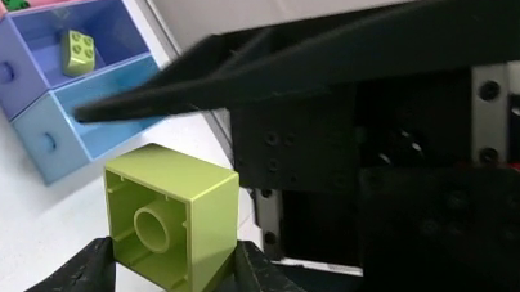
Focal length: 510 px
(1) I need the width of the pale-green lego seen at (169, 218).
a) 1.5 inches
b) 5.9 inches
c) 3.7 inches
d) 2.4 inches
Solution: a
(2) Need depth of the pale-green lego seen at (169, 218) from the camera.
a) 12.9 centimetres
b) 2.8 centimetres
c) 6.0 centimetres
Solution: a
